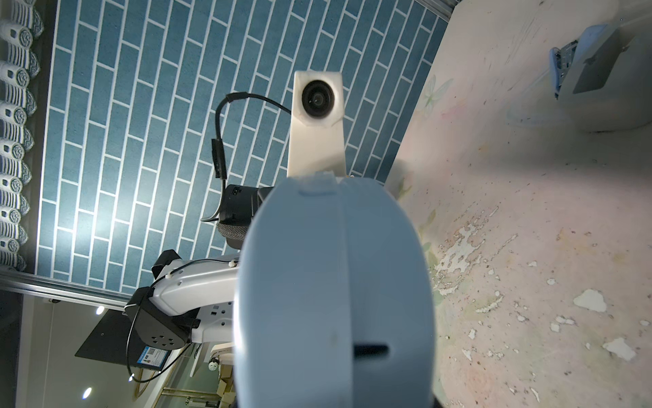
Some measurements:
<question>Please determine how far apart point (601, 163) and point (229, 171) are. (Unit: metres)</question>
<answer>0.666</answer>
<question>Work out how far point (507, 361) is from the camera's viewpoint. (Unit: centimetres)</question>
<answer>24.9</answer>
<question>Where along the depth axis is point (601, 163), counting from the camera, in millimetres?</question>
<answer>222</answer>
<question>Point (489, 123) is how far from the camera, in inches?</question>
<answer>14.2</answer>
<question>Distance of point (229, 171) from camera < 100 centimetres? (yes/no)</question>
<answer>Yes</answer>
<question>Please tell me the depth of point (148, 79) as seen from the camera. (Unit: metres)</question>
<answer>0.528</answer>
